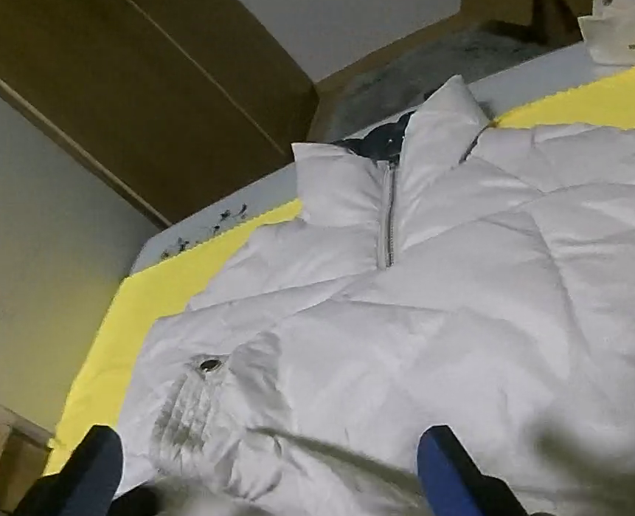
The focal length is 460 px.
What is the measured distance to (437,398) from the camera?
0.694 ft

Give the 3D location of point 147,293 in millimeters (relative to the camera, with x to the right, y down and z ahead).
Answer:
(-273, 54, 701)

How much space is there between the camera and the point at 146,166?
950 mm

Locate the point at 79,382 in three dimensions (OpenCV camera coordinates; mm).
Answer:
(-399, 203, 671)

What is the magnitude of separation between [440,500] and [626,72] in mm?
447

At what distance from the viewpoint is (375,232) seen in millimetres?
389

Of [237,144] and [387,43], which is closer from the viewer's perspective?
[237,144]

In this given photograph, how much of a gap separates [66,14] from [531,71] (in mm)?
985

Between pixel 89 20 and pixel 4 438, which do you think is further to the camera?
pixel 89 20

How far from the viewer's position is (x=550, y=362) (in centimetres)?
18.4

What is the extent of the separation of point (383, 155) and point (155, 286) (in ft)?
1.430

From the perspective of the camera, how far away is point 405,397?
22.2cm

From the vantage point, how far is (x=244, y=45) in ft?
4.721

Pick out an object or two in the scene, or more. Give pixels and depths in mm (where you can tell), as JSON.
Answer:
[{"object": "white quilted puffer jacket", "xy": [532, 341], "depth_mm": 196}, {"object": "white plastic bag", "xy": [627, 16]}, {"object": "brown wardrobe door", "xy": [96, 16], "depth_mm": 930}, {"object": "zipper", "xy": [388, 215], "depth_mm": 395}]

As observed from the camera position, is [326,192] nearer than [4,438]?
Yes

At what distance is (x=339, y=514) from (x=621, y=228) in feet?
0.671

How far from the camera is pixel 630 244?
0.627ft

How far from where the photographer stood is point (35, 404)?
0.604 meters
